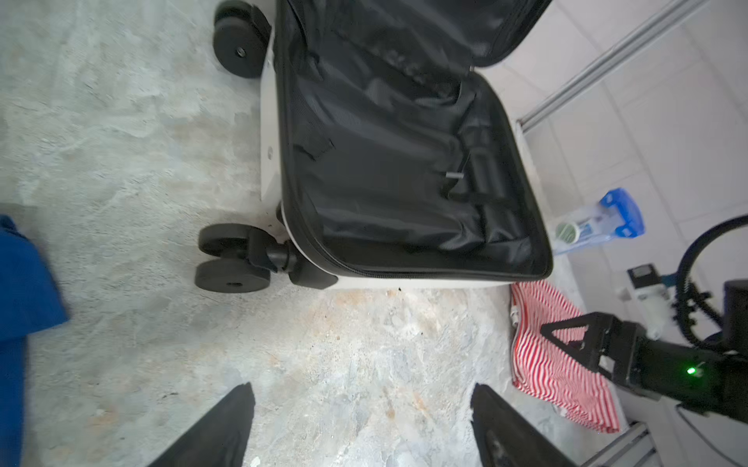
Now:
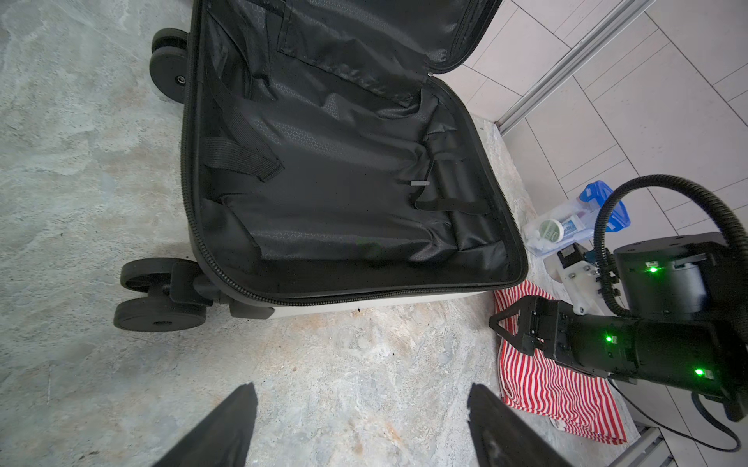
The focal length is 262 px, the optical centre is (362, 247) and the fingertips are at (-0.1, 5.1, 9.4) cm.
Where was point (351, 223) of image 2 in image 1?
[391, 207]
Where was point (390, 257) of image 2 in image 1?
[424, 244]
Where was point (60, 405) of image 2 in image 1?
[144, 349]
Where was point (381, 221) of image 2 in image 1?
[419, 209]
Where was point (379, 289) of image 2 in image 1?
[427, 270]
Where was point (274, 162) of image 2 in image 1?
[327, 142]
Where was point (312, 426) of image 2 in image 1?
[353, 390]
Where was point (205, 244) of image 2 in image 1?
[302, 214]
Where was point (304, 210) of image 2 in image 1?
[350, 191]
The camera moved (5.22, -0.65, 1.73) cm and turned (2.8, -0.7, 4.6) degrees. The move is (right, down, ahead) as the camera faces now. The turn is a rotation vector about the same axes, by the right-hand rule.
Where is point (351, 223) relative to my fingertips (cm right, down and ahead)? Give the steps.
In image 1: (391, 207)
Lens distortion: small
Without the rotation = (391, 207) rotated by (-2.8, 0.7, -4.6) degrees = (391, 218)
Parallax in x = 391 - 351 = 40 px
Pixels from centre = 391 - 362 = 29 px
Depth = (focal length × move right - pixels from centre × move ahead) / parallax = (262 × 5.22 - 29 × 1.73) / 40 = (1367.64 - 50.17) / 40 = 1317.47 / 40 = 32.9 cm
Right of the camera = (x - centre x) × depth / focal length = (351 - 362) × 32.9 / 262 = -1.4 cm
Down from the camera = (y - centre y) × depth / focal length = (223 - 247) × 32.9 / 262 = -3.0 cm
Offset = (right, down, depth) - fingertips = (-1.4, -3.0, 32.9) - (-0.1, 5.1, 9.4) = (-1.3, -8.1, 23.5) cm
Would closing now pinch that exact spot? no
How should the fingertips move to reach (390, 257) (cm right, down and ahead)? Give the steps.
In image 1: (424, 244)
Lens distortion: small
Without the rotation = (424, 244) rotated by (-2.8, 0.7, -4.6) degrees = (427, 252)
Parallax in x = 427 - 390 = 37 px
Pixels from centre = 427 - 362 = 65 px
Depth = (focal length × move right - pixels from centre × move ahead) / parallax = (262 × 5.22 - 65 × 1.73) / 37 = (1367.64 - 112.45) / 37 = 1255.19 / 37 = 33.9 cm
Right of the camera = (x - centre x) × depth / focal length = (390 - 362) × 33.9 / 262 = 3.6 cm
Down from the camera = (y - centre y) × depth / focal length = (257 - 247) × 33.9 / 262 = 1.3 cm
Offset = (right, down, depth) - fingertips = (3.6, 1.3, 33.9) - (-0.1, 5.1, 9.4) = (3.7, -3.8, 24.5) cm
Would closing now pinch that exact spot? no
